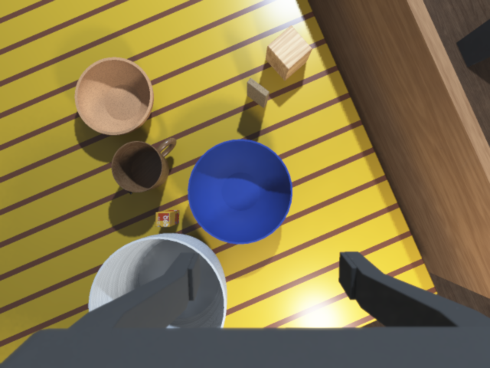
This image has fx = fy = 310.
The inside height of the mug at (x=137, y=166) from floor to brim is 0.069 m.
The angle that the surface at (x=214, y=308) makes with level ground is 79 degrees.
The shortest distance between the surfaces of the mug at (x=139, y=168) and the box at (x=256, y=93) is 0.156 m.
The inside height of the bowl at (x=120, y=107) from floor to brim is 0.041 m.
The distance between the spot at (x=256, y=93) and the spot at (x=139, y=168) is 0.257 m.
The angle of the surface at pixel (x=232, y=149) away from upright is 30 degrees.
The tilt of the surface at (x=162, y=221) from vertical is 90 degrees.
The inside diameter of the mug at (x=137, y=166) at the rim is 0.083 m.
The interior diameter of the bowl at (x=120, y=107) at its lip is 0.129 m.
